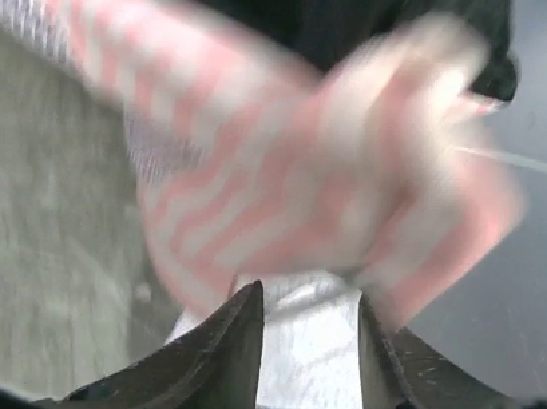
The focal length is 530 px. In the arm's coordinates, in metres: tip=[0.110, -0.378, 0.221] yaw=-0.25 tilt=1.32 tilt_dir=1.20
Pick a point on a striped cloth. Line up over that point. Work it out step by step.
Striped cloth: pixel (308, 167)
Where the gripper would land: (176, 386)
Gap right in the image ~ -0.025 m, after correcting for the viewing angle (in raw pixels, the point is right of the landing spot)
Gap up in the image ~ 0.008 m
Image right, in the arm's axes = (cos(yaw), sin(yaw)) = (cos(-0.25), sin(-0.25)) = (0.969, -0.247)
Image up, in the arm's axes = (-sin(yaw), cos(yaw)) = (0.247, 0.969)
Move = gap right * image right + gap up * image up = -0.025 * (0.969, -0.247) + 0.008 * (0.247, 0.969) = (-0.022, 0.014) m
Target = tip + move = (0.110, -0.378) + (-0.022, 0.014) = (0.088, -0.364) m
Length of the move = sqrt((-0.022)**2 + 0.014**2) = 0.026 m
Lined up before moving (within 0.02 m)? 0.026 >= 0.02, so no
